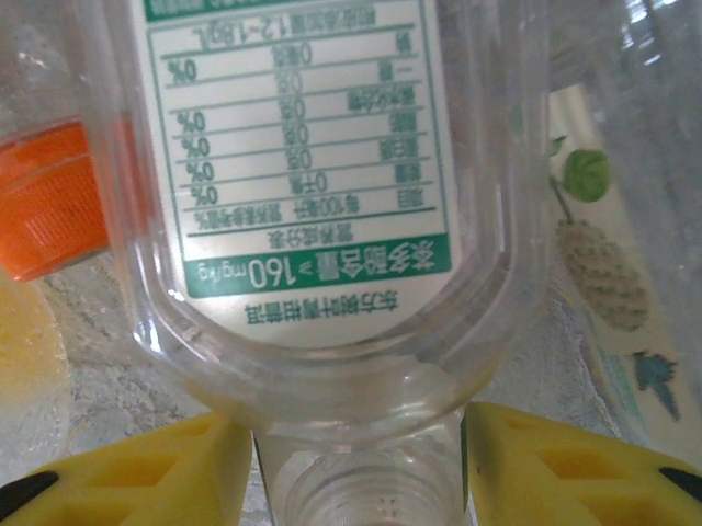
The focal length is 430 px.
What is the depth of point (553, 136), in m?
0.10
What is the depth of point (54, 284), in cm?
10.7
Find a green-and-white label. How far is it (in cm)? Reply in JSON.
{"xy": [298, 114], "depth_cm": 4.2}
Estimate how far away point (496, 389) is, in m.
0.11
